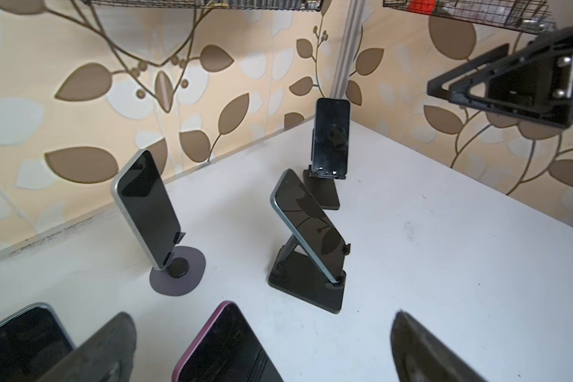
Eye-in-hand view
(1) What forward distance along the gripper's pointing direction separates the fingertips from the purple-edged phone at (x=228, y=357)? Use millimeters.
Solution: 70
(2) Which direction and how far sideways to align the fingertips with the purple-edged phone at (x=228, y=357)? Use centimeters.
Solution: left: 2.9
